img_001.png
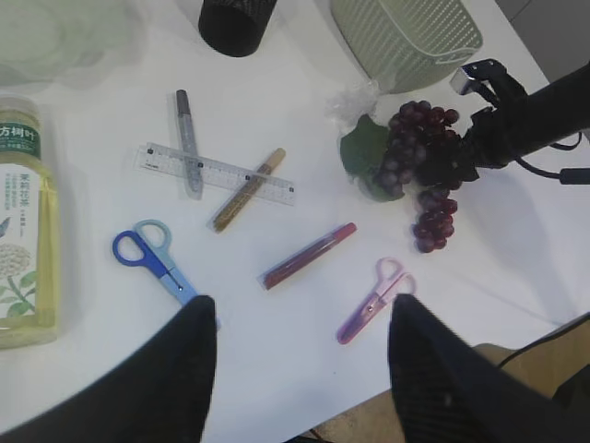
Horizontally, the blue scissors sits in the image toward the left.
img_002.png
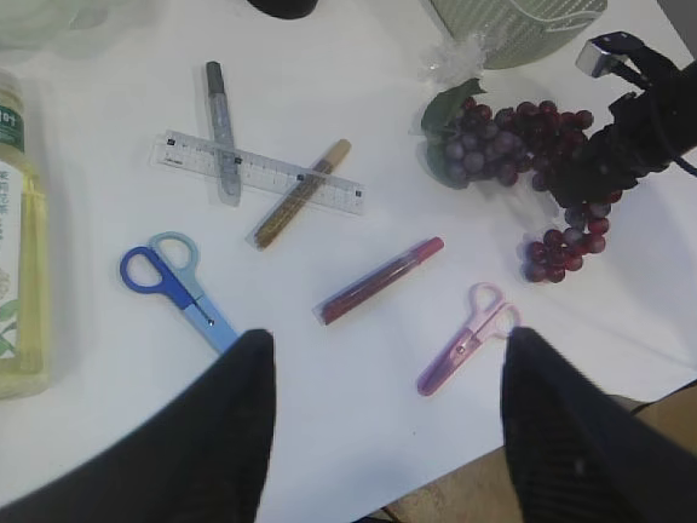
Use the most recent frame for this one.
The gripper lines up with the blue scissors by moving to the left.
